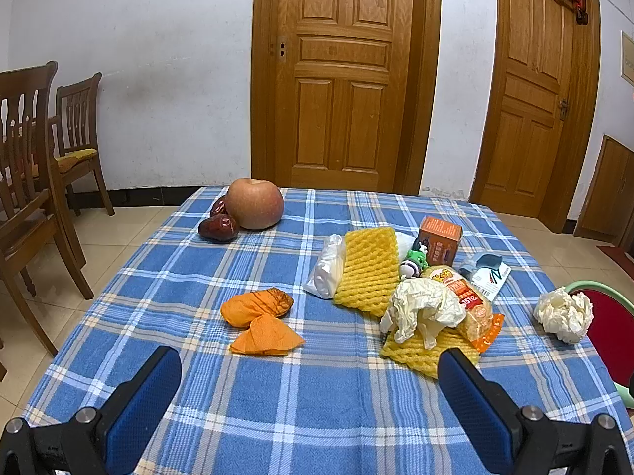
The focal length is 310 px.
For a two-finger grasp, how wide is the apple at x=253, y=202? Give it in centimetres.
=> 7.4 centimeters
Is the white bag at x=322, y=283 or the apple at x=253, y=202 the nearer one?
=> the white bag
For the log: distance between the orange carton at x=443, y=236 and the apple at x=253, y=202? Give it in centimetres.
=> 22.8 centimeters
